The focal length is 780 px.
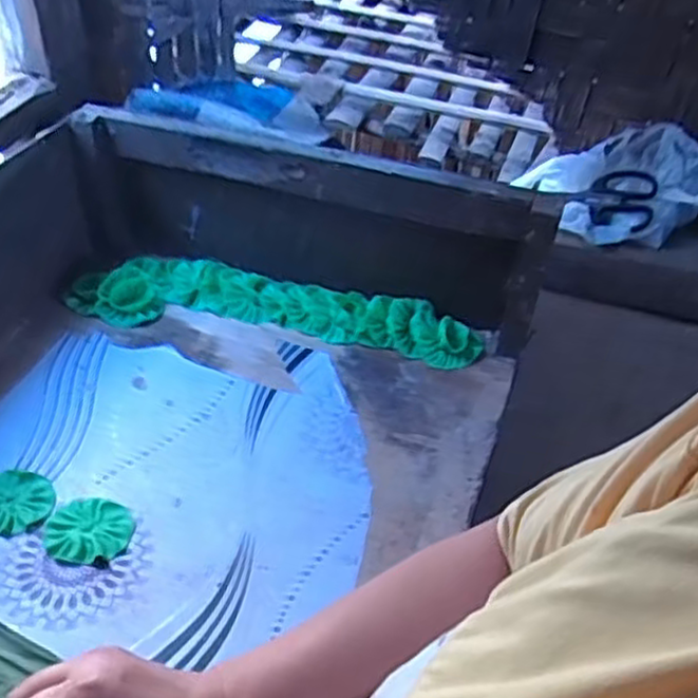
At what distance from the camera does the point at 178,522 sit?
0.687 meters

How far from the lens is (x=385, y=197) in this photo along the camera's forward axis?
0.830 metres

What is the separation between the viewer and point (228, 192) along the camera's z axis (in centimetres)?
92.1

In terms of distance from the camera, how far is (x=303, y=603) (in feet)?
2.088

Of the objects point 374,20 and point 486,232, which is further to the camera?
point 374,20

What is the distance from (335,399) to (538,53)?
16.94 inches

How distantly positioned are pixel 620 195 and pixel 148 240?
0.573 meters

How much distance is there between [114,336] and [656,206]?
0.616m

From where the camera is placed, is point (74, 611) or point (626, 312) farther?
point (626, 312)

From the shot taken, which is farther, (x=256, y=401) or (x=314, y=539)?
(x=256, y=401)

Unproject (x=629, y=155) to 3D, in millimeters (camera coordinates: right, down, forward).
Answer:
(307, -209, 899)

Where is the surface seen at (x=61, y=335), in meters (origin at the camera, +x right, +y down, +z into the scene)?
(-0.327, -0.015, 0.879)

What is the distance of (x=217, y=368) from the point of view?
2.784 feet

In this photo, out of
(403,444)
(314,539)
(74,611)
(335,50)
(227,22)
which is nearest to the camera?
(74,611)

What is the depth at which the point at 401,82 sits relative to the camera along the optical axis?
3.702 ft

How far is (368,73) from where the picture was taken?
3.620 ft

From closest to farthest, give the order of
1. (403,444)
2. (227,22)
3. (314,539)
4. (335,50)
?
(314,539) < (403,444) < (227,22) < (335,50)

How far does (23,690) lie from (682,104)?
2.681ft

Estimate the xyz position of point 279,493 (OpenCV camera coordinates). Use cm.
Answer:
(-6.6, 13.6, 72.2)

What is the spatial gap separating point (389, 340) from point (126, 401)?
29.5 centimetres

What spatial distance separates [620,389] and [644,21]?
40.7cm

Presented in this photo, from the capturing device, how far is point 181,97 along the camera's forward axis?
1050 millimetres

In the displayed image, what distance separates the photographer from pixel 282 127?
105.8 centimetres
